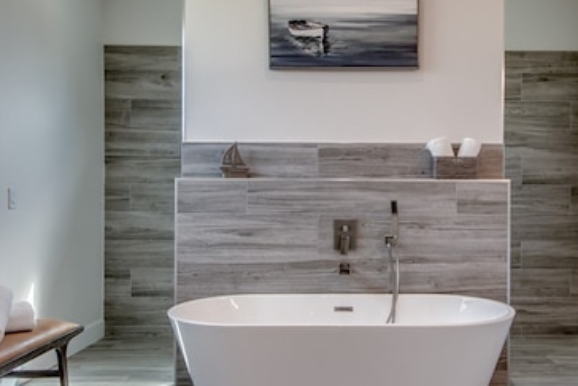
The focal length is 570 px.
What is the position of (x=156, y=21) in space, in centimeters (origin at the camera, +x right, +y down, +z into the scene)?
(-101, -133, 461)

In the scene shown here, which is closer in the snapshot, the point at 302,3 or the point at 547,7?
the point at 302,3

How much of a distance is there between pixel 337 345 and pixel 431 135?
56.6 inches

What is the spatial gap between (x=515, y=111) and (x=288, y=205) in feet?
7.19

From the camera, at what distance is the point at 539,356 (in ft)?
12.3

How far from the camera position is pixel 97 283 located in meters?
4.56

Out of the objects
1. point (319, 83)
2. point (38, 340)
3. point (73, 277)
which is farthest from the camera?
point (73, 277)

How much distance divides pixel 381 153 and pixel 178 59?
2.07 meters

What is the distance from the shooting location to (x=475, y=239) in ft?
10.1

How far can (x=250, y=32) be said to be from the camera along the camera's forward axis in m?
3.37

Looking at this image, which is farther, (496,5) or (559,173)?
(559,173)

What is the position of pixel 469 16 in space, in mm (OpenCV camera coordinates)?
(1043, -1019, 3204)

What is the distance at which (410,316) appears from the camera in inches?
120

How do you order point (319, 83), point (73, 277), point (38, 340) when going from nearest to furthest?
1. point (38, 340)
2. point (319, 83)
3. point (73, 277)

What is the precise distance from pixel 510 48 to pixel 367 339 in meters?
2.95

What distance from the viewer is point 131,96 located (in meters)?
4.64

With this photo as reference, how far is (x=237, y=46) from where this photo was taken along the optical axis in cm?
338

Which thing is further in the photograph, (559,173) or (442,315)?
(559,173)

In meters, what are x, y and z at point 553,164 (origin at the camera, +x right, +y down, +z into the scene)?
(2.06, -0.22, 4.25)

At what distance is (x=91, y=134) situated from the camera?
176 inches

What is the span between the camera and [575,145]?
4234 mm

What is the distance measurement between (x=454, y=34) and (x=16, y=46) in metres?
2.54

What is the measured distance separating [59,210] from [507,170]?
3226 millimetres
